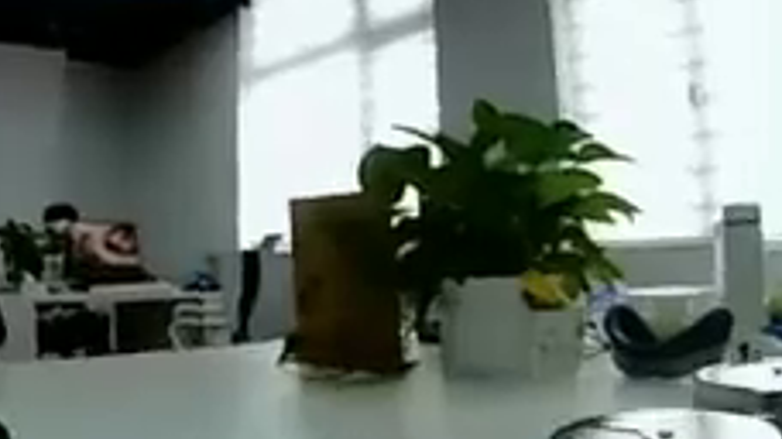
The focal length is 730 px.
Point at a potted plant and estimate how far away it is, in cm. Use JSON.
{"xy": [495, 248], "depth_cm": 90.5}
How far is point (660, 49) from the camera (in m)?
2.44
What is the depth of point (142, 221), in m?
5.39
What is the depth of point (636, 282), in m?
2.47
